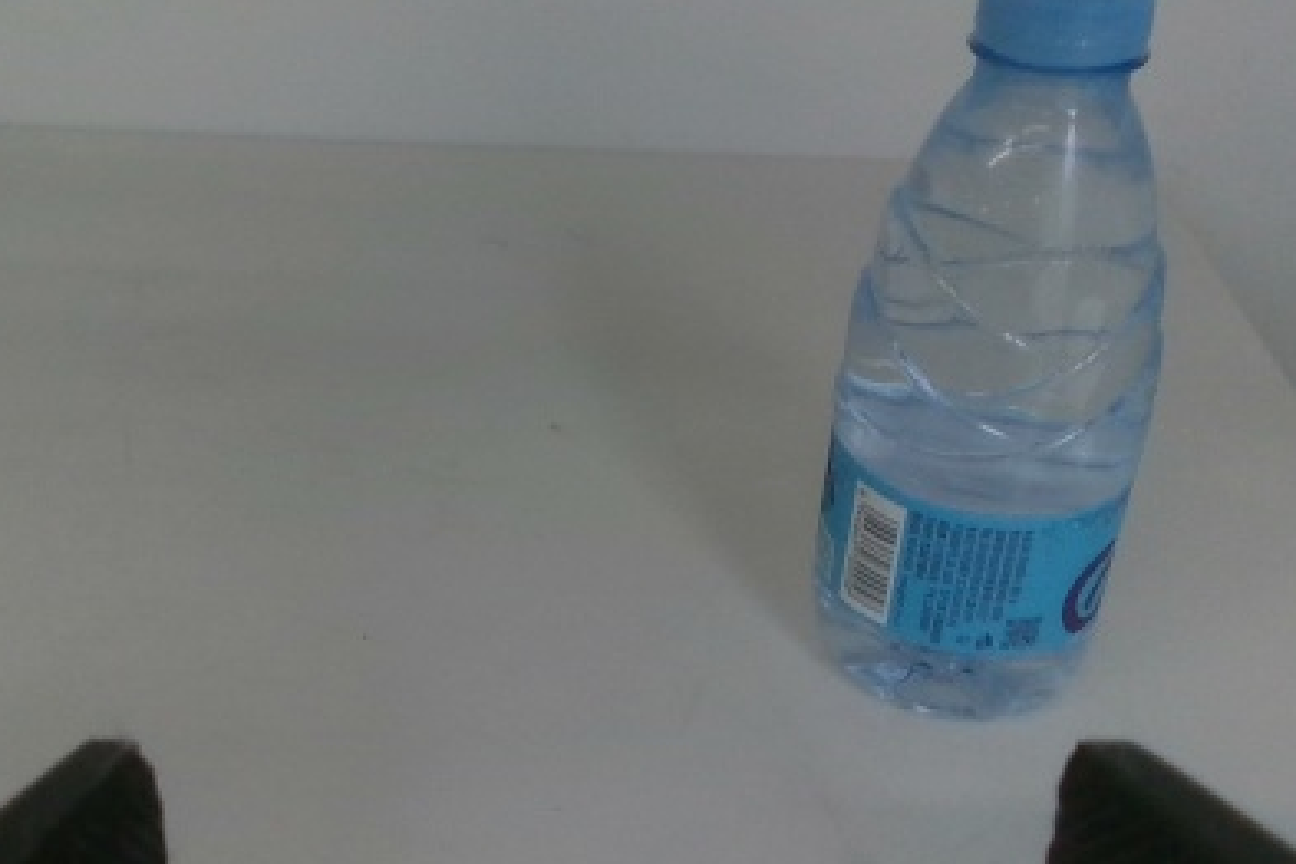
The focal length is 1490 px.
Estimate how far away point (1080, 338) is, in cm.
29.2
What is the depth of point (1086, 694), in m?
0.352
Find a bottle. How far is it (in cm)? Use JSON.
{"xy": [1007, 338], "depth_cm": 29.4}
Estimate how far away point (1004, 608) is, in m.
0.318
